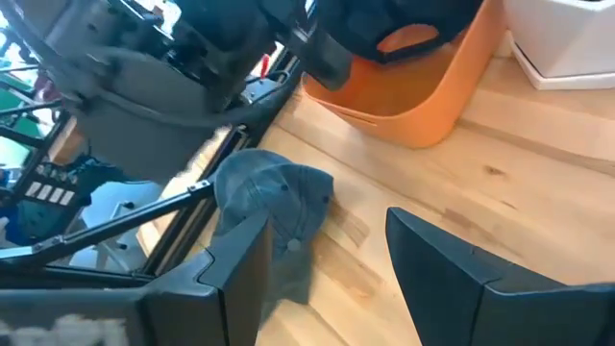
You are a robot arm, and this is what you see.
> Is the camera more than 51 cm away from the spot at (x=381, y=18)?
no
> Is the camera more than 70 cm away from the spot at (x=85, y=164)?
yes
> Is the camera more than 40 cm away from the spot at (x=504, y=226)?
no
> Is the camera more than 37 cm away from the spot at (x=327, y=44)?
no
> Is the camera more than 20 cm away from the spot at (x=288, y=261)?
yes
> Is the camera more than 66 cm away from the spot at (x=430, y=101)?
no
